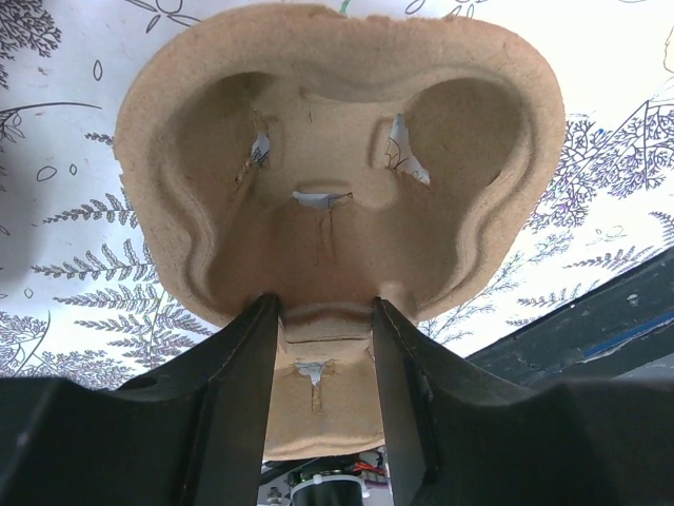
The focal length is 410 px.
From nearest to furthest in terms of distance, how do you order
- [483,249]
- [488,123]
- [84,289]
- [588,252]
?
[488,123], [483,249], [84,289], [588,252]

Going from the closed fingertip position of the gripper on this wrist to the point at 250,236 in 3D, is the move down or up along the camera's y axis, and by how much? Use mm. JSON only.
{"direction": "up", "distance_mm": 25}

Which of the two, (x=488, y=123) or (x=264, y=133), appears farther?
(x=264, y=133)

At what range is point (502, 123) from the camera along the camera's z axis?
10.0 centimetres

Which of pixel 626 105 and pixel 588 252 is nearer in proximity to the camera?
pixel 626 105

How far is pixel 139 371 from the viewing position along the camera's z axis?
0.750ft

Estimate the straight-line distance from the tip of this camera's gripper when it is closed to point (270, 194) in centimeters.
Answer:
4.6

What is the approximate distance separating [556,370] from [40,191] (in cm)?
31.8

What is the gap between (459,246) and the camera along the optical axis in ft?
0.413

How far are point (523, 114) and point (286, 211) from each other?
8.8 centimetres

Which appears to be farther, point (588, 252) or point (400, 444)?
point (588, 252)

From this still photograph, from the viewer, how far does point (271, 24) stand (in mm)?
83

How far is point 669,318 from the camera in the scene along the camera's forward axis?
0.257 m

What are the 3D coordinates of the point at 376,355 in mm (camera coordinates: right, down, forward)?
(15, 30, 128)

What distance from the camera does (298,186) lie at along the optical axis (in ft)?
0.502

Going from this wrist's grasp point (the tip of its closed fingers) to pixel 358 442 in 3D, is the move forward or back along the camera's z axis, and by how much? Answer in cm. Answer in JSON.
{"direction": "forward", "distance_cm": 2.9}

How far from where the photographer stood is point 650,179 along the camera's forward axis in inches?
6.73

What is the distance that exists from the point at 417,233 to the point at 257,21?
3.39 inches

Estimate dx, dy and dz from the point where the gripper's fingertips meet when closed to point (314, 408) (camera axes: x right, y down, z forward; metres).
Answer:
(-0.005, 0.048, 0.031)

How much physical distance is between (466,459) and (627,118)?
150mm

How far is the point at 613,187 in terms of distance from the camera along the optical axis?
0.562 feet

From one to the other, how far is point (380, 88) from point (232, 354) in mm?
69

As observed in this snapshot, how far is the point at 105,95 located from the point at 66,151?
25mm

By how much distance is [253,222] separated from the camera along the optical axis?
5.84 inches

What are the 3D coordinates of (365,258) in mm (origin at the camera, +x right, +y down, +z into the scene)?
(14, 1, 151)

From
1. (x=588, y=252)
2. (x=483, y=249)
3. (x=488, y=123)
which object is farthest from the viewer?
(x=588, y=252)

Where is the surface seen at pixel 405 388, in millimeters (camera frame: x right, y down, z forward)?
(15, 25, 79)
